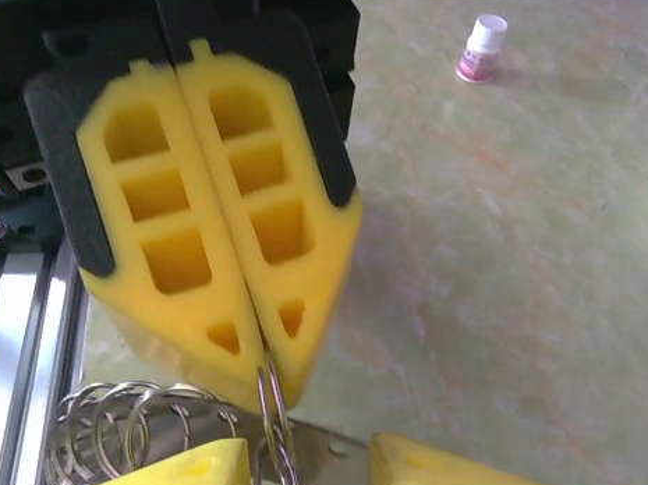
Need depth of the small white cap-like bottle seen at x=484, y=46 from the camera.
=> about 459 mm
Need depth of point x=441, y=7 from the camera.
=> about 566 mm
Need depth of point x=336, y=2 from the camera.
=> about 141 mm
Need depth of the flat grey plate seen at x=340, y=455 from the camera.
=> about 270 mm
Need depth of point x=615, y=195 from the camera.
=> about 415 mm
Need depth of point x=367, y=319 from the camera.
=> about 322 mm
